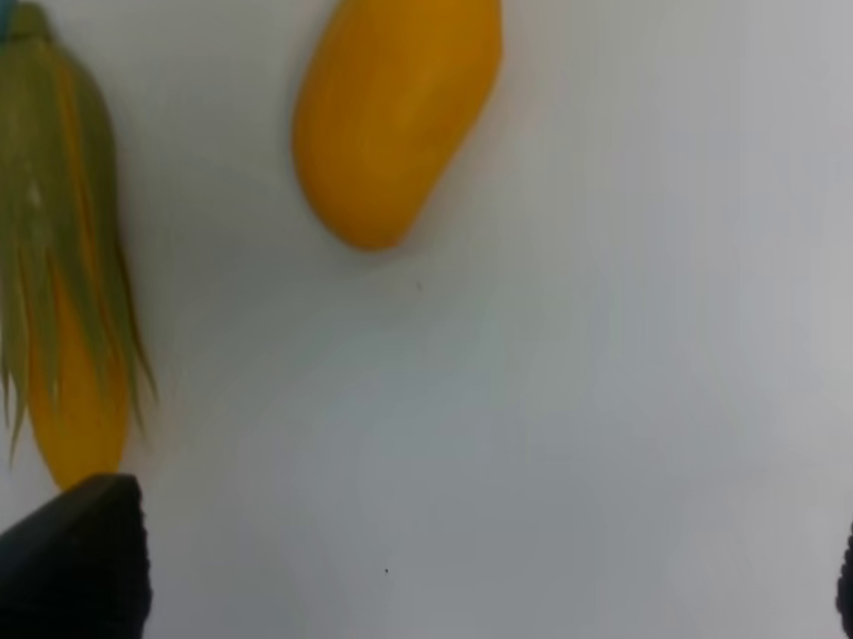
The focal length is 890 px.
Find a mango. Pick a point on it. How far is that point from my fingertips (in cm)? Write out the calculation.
Where the fingertips would meet: pixel (507, 553), depth ≈ 12.0 cm
Mango: pixel (399, 86), depth ≈ 32.4 cm
Ahead = object depth - fingertip depth = 32.4 - 12.0 = 20.4 cm
Right of the fingertips ≈ -3.1 cm
Down from the fingertips ≈ -11.6 cm
Straight-line distance = √(ahead² + right² + down²) = √(20.4² + (-3.1)² + (-11.6)²) = 23.7 cm
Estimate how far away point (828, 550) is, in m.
0.366
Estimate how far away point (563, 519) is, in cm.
38.0
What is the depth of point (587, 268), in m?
0.372
